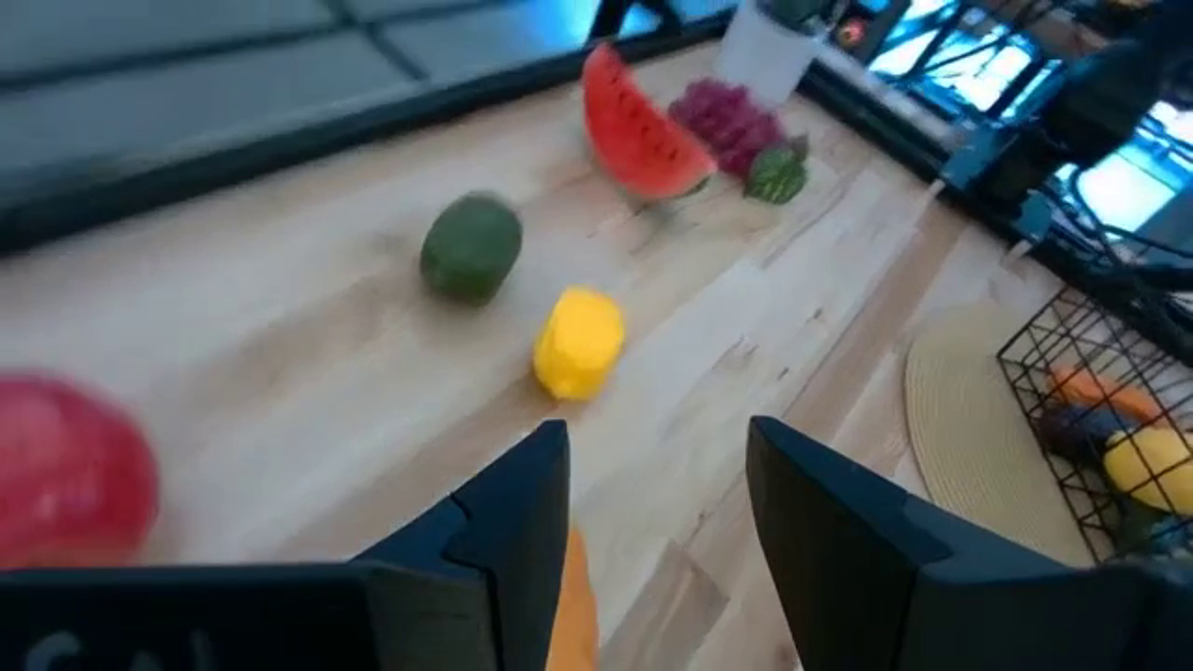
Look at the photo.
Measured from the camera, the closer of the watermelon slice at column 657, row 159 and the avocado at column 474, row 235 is the avocado.
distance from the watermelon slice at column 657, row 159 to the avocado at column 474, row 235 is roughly 172 mm
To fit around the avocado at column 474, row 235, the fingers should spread 49 mm.
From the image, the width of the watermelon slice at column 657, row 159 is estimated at 61 mm.
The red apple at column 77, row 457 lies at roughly 192 mm from the camera.
